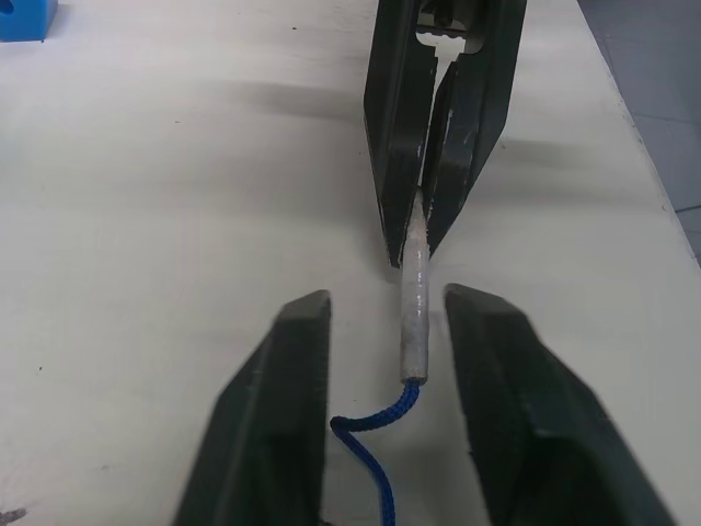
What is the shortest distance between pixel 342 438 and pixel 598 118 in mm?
153

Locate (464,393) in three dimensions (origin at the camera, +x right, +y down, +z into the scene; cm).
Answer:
(2.1, 2.4, 7.9)

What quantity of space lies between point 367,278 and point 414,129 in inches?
1.57

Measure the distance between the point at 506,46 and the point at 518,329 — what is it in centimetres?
7.2

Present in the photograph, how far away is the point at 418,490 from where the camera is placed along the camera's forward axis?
87mm

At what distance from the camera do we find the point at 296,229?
12.5 cm

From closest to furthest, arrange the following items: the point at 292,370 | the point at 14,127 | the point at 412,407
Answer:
the point at 292,370 < the point at 412,407 < the point at 14,127

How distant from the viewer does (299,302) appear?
3.34 inches

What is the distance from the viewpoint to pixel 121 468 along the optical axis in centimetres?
9.0

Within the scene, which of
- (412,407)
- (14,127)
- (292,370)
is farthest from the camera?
(14,127)

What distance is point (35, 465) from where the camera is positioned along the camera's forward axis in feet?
0.303

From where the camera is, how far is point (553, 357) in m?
0.070

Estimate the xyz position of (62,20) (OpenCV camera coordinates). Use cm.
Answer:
(-13.1, -11.0, 19.4)

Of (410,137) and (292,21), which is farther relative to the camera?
(292,21)

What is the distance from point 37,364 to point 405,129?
10.6cm

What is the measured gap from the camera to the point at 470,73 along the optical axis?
4.10 inches

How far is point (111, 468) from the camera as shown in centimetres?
9.1

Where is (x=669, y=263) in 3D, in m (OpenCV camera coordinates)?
(0.094, 0.000, 0.125)

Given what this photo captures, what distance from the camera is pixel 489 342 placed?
71 mm

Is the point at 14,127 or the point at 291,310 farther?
the point at 14,127

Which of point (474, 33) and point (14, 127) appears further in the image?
point (14, 127)

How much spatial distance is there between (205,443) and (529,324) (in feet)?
0.183

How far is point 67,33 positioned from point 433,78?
17.7 centimetres
